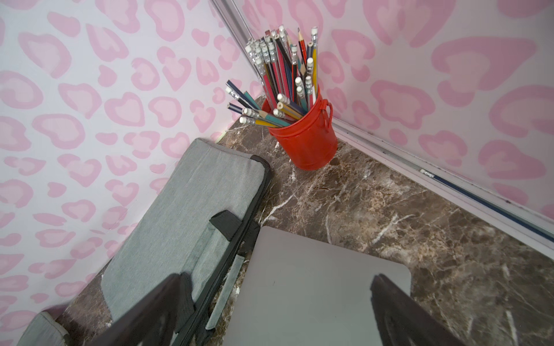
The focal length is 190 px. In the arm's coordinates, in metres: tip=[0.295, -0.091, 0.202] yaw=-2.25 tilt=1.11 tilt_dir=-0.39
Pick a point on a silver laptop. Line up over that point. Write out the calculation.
Silver laptop: pixel (303, 302)
Spot straight below the gripper: (352, 298)
Error right in the image ≈ -0.063 m
Error up in the image ≈ -0.003 m
Image right, in the arm's axes = (cos(yaw), sin(yaw)) = (cos(-2.25), sin(-2.25)) = (-0.628, -0.778)
Image up, in the arm's axes = (-sin(yaw), cos(yaw)) = (0.778, -0.628)
Move = error right × image right + error up × image up = -0.063 × (-0.628, -0.778) + (-0.003) × (0.778, -0.628) = (0.037, 0.051) m
Goal = tip + move = (0.295, -0.091) + (0.037, 0.051) = (0.332, -0.040) m
Length of the move = √(0.037² + 0.051²) = 0.063 m
Lined up before moving (within 0.02 m)? 0.063 ≥ 0.02, so no
